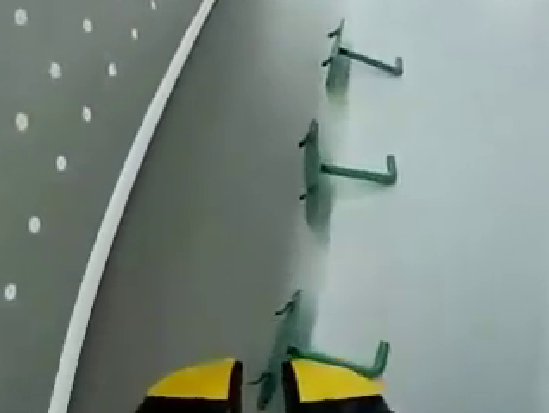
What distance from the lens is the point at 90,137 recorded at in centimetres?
13.6

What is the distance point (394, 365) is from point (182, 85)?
0.587ft

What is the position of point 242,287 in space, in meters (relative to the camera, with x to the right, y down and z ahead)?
(-0.013, 0.032, 0.144)

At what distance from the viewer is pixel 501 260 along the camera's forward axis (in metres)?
0.137

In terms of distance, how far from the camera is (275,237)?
0.152 m

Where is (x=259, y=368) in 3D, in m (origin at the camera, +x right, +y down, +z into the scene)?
(-0.005, 0.061, 0.129)

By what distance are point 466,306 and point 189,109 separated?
6.53 inches

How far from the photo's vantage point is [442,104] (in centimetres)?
17.6

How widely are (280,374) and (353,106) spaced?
0.131 m

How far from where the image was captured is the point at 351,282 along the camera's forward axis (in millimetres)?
141

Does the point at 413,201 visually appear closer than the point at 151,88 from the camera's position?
Yes

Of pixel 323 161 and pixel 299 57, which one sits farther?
pixel 299 57

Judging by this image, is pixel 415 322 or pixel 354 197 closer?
pixel 415 322

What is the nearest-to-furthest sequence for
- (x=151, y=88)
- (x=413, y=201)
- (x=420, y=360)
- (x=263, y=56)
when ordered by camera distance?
(x=420, y=360) < (x=413, y=201) < (x=151, y=88) < (x=263, y=56)

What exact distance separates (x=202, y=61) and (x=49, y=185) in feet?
0.419

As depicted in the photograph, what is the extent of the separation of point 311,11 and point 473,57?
11.2cm

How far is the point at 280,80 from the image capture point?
0.631 ft

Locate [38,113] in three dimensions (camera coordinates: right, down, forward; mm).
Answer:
(-81, -31, 103)

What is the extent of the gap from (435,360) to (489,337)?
0.084 ft

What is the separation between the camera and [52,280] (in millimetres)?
121

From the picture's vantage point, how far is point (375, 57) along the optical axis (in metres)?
0.195

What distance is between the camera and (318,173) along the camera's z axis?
163mm

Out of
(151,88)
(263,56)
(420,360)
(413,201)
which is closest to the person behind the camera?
(420,360)
